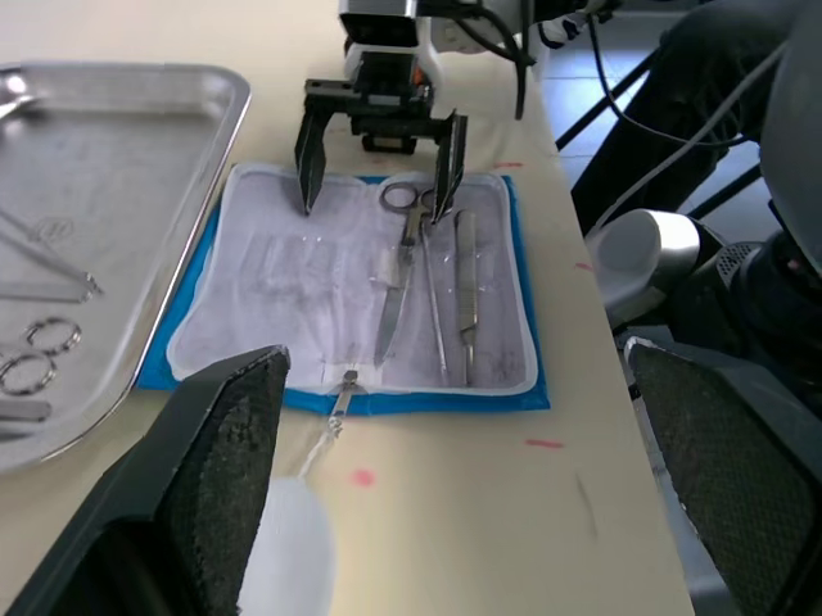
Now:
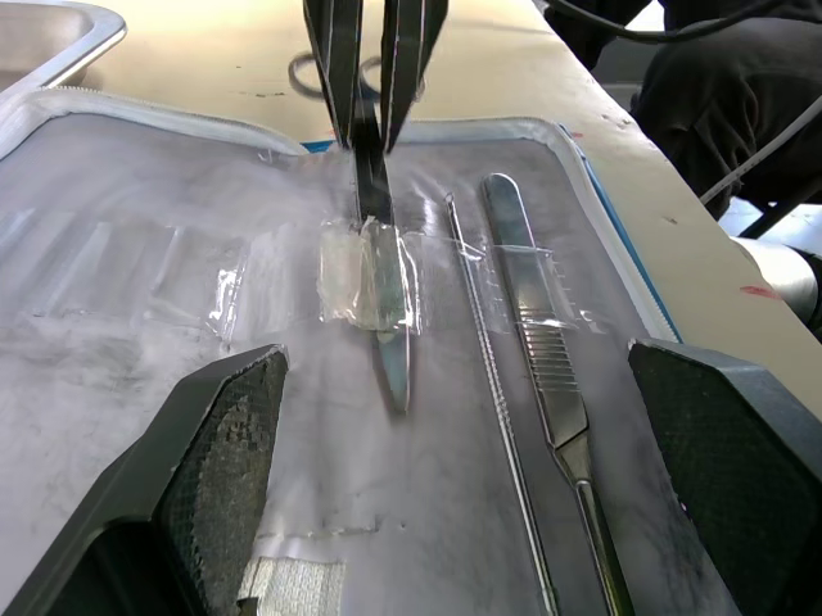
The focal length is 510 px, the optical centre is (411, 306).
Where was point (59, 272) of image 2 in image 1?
[263, 255]
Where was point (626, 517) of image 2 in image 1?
[485, 357]
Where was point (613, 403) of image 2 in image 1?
[491, 320]
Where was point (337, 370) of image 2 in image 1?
[385, 302]
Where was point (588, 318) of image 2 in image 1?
[491, 286]
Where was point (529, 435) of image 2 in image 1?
[457, 329]
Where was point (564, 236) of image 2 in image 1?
[491, 245]
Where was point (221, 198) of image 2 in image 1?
[327, 217]
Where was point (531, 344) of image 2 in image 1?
[464, 295]
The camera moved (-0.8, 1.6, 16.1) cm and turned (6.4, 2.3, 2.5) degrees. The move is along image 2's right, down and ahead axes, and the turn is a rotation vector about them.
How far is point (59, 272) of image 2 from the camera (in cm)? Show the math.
Same point in image 1: (263, 255)
Lens distortion: small
Corrected for the turn = (263, 255) rotated by (-6.4, -2.3, -2.5) degrees = (240, 319)
Parallax in x = 240 − 59 = 181 px
Pixels from centre = 240 − 411 = -171 px
Depth = (focal length × move right − pixels from centre × move ahead) ÷ parallax = (510 × (-0.8) − (-171) × 16.1) ÷ 181 = (-408 − (-2753.1)) ÷ 181 = 2345.1 ÷ 181 = 13.0 cm
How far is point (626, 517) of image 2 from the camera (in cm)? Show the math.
Same point in image 1: (485, 357)
Lens distortion: small
Corrected for the turn = (485, 357) rotated by (-6.4, -2.3, -2.5) degrees = (469, 412)
Parallax in x = 469 − 626 = -157 px
Pixels from centre = 469 − 411 = 58 px
Depth = (focal length × move right − pixels from centre × move ahead) ÷ parallax = (510 × (-0.8) − 58 × 16.1) ÷ (-157) = (-408 − 933.8) ÷ (-157) = -1341.8 ÷ (-157) = 8.5 cm
